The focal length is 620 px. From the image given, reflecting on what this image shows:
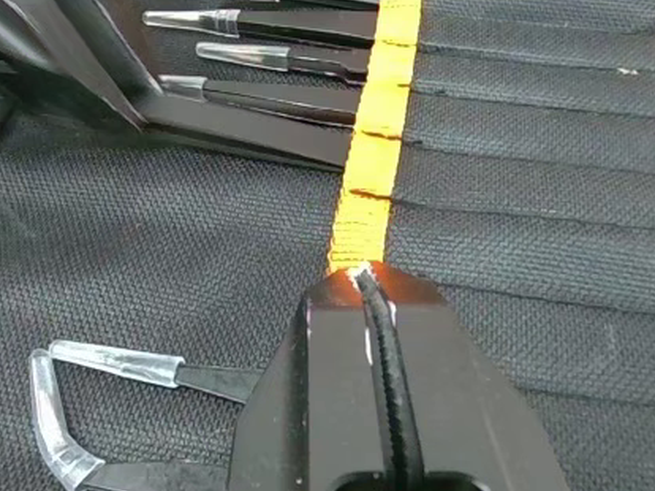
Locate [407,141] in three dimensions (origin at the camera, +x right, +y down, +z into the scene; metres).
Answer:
(0.016, -0.020, 0.124)

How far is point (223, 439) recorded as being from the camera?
0.301 ft

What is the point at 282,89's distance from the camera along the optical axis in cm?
13.4

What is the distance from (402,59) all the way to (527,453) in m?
0.099

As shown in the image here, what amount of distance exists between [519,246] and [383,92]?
4.6 centimetres

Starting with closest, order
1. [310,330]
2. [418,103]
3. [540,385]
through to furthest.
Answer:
[310,330], [540,385], [418,103]

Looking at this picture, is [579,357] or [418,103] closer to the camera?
[579,357]

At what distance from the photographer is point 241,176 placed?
12.1 cm

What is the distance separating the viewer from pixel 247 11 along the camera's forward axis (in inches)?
5.95

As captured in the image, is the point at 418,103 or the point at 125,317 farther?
the point at 418,103

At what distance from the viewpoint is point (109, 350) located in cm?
10.0

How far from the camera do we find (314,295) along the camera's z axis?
8.2 cm

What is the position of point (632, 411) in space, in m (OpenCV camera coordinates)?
(0.044, 0.024, 0.091)

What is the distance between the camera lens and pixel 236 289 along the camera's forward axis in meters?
0.108

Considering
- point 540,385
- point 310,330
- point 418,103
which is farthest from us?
point 418,103

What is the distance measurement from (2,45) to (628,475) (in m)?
0.118

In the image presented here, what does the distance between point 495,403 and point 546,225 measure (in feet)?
0.172

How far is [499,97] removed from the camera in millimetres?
131

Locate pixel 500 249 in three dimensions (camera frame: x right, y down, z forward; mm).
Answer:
(29, 1, 107)

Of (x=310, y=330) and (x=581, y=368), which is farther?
(x=581, y=368)

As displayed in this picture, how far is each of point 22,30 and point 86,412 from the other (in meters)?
0.065

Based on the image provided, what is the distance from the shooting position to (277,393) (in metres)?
0.068
